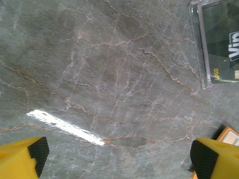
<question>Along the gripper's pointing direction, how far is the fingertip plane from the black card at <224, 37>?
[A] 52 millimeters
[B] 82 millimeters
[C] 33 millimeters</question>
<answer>B</answer>
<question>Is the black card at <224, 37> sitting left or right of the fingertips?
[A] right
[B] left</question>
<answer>A</answer>
